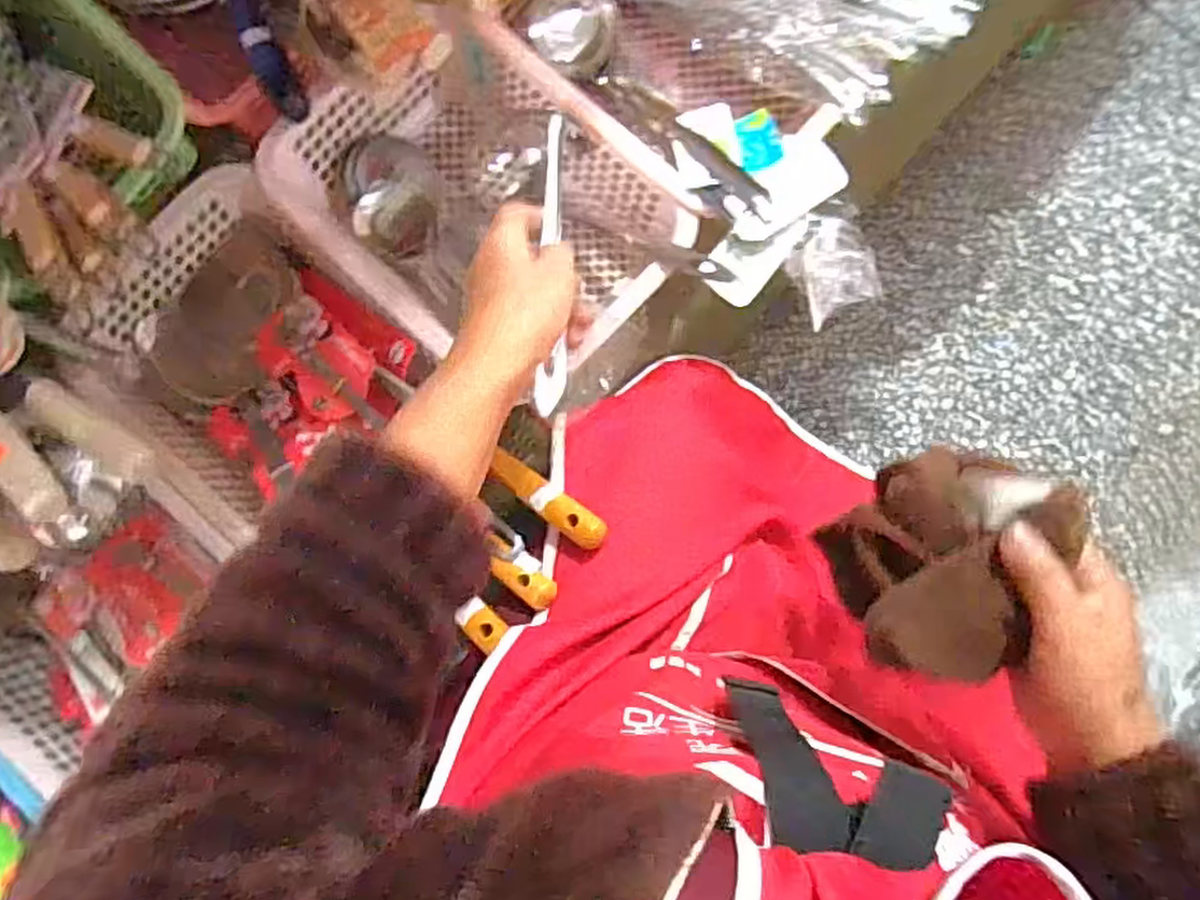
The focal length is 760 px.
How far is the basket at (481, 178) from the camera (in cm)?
62.6
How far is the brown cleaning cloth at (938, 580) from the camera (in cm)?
43.1
